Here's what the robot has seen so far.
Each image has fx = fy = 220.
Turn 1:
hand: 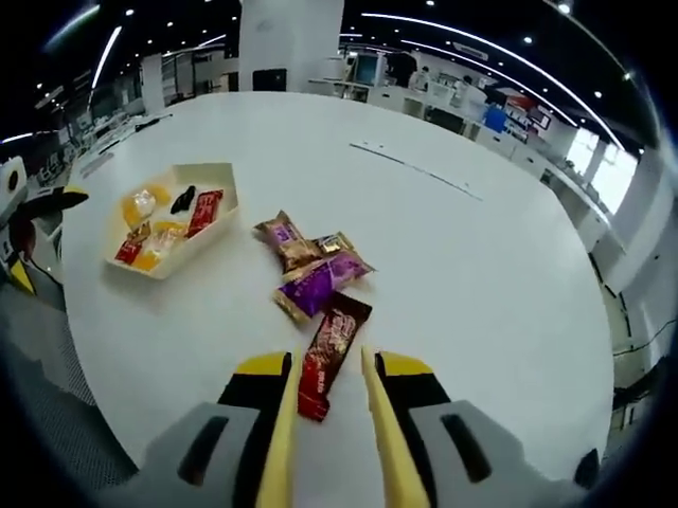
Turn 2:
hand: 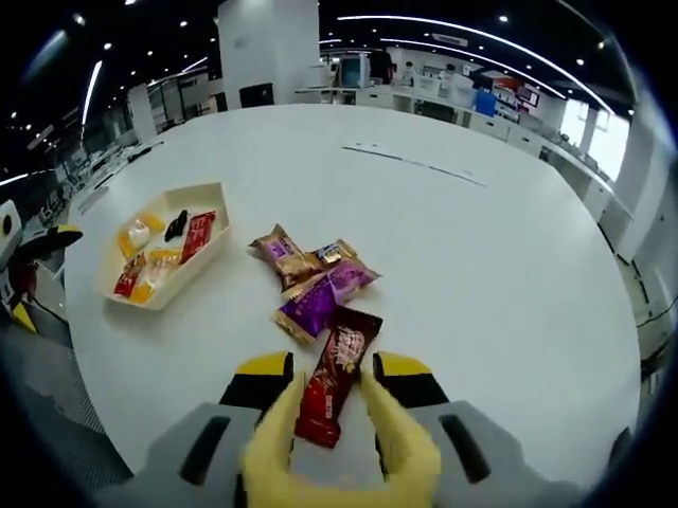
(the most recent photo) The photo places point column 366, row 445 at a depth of 10.2 centimetres.
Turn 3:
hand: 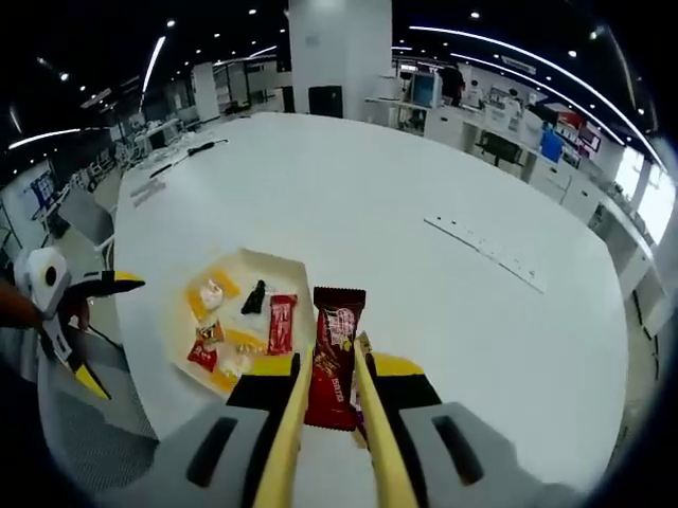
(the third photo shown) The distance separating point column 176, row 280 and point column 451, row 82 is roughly 445.4 centimetres.
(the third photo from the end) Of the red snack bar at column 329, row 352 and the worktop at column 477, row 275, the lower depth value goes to the red snack bar.
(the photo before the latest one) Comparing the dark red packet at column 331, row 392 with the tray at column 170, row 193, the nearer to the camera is the dark red packet.
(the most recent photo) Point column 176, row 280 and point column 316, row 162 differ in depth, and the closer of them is point column 176, row 280.
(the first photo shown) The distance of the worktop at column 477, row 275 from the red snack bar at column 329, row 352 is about 19.4 centimetres.
